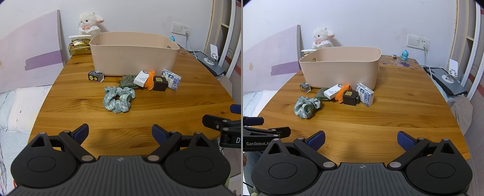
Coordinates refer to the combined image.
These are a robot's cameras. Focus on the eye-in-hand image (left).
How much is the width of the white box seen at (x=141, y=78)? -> 31 mm
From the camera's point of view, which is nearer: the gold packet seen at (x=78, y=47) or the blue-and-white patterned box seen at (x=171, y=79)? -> The blue-and-white patterned box
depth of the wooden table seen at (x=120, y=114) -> 263 mm
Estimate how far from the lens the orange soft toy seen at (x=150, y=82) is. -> 311 mm
